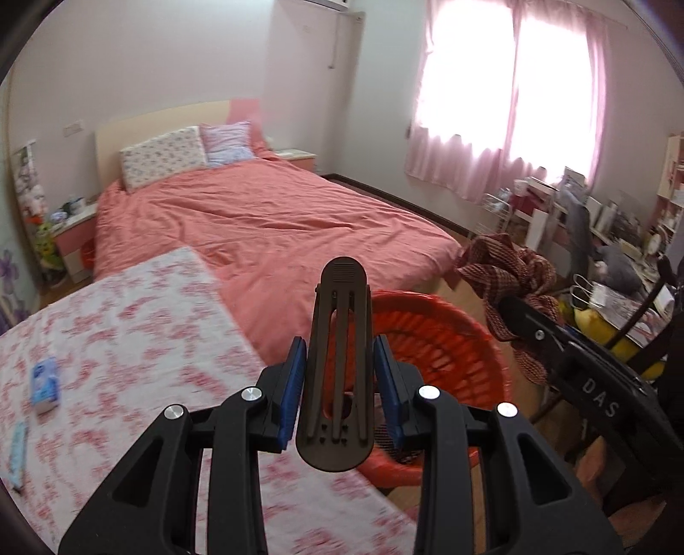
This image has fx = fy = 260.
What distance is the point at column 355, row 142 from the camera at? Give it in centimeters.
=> That's 280.3 cm.
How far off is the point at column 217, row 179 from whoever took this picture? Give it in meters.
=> Somewhere near 1.549 m.
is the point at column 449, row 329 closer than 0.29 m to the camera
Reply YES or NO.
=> NO.
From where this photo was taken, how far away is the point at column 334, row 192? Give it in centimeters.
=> The depth is 148.1 cm.
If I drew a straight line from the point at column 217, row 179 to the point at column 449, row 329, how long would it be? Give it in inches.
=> ~67.1 in
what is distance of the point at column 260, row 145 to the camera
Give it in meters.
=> Looks like 2.108 m.
